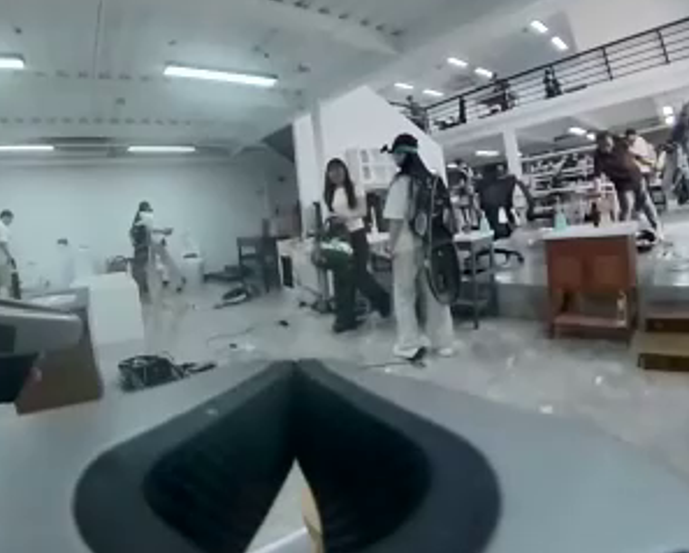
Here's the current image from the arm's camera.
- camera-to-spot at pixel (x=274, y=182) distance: 18.6 ft
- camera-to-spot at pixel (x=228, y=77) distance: 9.4 ft
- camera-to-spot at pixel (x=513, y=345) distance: 8.5 ft
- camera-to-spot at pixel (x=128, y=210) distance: 15.2 ft
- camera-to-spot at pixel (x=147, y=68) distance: 9.6 ft
